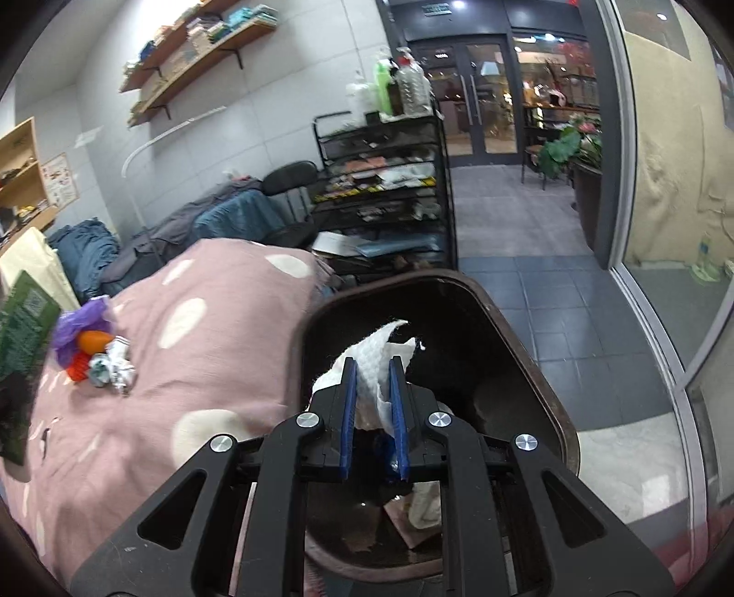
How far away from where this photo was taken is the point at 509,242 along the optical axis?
1749 mm

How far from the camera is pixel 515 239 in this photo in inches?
69.48

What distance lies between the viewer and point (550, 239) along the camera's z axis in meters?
1.683

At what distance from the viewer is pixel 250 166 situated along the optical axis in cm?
133.2

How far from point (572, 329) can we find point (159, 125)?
8.706ft

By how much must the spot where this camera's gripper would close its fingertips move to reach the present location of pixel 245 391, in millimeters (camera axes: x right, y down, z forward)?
(-108, 43, 82)

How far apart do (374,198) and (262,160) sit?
100.6 cm

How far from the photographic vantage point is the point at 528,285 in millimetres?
1288

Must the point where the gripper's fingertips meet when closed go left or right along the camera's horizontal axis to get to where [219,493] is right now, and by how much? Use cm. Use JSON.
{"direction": "left", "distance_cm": 3.6}

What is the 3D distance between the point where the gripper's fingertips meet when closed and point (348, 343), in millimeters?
236

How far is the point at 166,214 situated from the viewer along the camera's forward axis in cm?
169.9

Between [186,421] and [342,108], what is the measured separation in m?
1.297

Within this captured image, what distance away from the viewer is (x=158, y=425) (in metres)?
0.143

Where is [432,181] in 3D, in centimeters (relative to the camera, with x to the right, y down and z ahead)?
(13.6, -26.4, 59.8)

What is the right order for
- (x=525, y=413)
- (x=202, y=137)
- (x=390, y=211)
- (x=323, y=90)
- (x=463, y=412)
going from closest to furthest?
(x=525, y=413) → (x=463, y=412) → (x=390, y=211) → (x=323, y=90) → (x=202, y=137)

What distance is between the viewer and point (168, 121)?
1205 millimetres

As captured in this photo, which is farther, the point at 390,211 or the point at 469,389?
the point at 390,211

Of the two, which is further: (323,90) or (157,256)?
(323,90)

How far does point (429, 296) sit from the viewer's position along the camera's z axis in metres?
0.343

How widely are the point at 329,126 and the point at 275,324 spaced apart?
1.199 m

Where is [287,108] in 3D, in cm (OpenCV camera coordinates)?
(-40.9, -90.5, 109.7)

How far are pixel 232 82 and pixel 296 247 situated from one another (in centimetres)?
102.6

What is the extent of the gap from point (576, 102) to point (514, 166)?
1476 millimetres

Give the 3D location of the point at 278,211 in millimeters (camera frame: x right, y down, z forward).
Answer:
(-490, -442, 1370)

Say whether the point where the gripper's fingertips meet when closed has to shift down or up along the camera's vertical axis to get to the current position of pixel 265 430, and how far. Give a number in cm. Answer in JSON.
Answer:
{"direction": "down", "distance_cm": 6.6}

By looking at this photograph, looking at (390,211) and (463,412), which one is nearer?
(463,412)

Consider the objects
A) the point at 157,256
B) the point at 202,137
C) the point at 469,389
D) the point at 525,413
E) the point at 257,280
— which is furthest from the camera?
the point at 202,137
